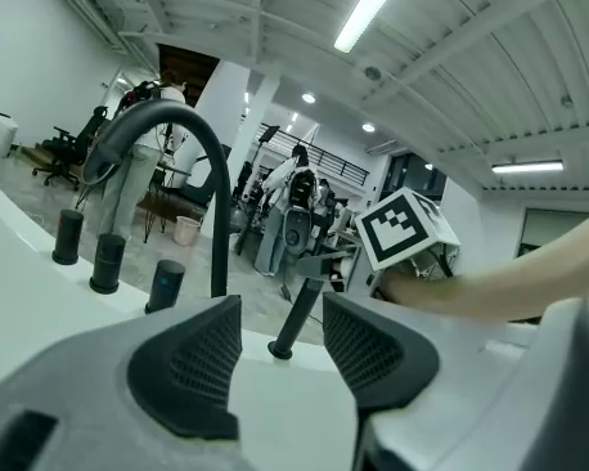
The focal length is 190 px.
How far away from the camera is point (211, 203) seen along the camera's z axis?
95.90 inches

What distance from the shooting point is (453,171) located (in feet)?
10.895

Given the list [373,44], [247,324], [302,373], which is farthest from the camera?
[373,44]

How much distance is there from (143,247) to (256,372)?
1.714m

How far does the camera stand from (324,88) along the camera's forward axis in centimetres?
244.9

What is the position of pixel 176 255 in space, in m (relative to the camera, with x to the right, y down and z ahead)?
(-1.088, 0.215, 1.645)

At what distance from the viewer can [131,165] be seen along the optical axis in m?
1.088

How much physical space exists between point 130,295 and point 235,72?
12.643 feet

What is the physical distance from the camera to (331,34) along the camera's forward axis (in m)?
1.534

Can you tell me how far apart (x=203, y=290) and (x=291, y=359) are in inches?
50.70

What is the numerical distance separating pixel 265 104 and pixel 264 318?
2.634m

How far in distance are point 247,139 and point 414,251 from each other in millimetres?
2676

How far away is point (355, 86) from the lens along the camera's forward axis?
237.8 cm

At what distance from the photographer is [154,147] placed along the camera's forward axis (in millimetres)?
1112

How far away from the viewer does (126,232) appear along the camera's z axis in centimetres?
125.2

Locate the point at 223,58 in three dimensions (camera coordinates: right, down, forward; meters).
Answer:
(-1.099, -2.743, 2.155)

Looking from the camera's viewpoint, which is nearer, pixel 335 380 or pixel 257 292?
pixel 335 380

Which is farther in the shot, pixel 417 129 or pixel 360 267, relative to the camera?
pixel 417 129

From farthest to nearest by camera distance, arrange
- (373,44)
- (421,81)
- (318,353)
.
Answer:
(421,81), (373,44), (318,353)

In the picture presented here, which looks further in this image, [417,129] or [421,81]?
[417,129]

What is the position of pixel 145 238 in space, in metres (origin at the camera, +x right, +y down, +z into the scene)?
(-1.350, 0.073, 1.509)

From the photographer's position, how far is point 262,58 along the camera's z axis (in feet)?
7.100

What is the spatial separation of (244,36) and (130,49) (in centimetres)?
255.0
